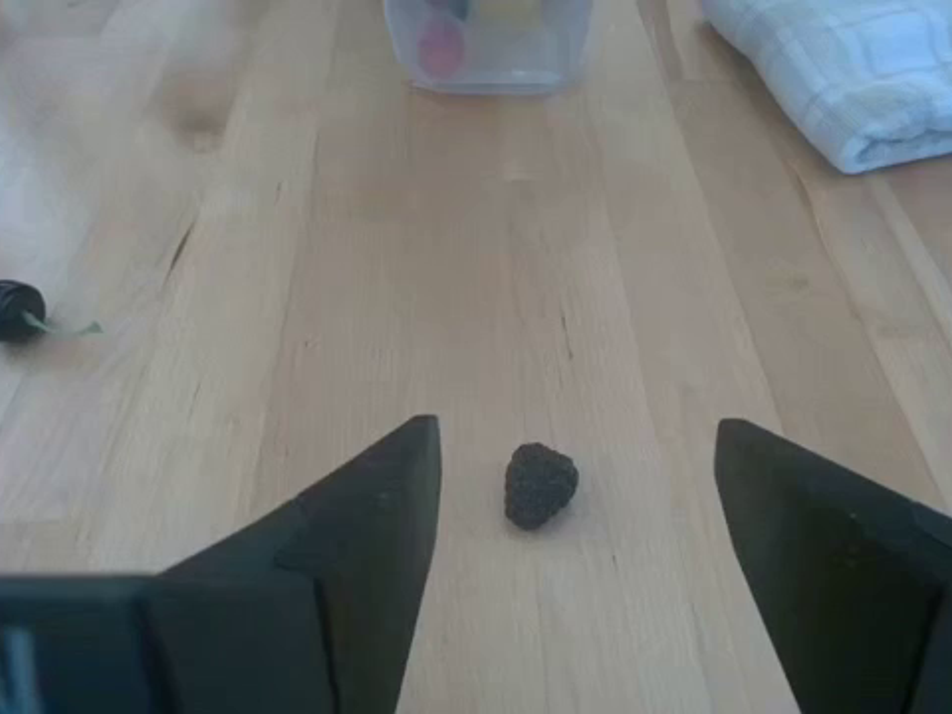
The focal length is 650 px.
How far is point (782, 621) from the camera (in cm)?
8.3
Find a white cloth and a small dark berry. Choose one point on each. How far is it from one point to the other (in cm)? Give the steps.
White cloth: pixel (905, 80), depth ≈ 30.4 cm
Small dark berry: pixel (540, 486), depth ≈ 20.8 cm
Gap across the image ≈ 24.7 cm
Depth gap = 30.4 - 20.8 = 9.6 cm
Straight-line distance = √(gap across the image² + depth gap²) = √(24.7² + 9.6²) = 26.5 cm
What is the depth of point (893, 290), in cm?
27.3
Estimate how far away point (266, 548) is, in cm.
6.5
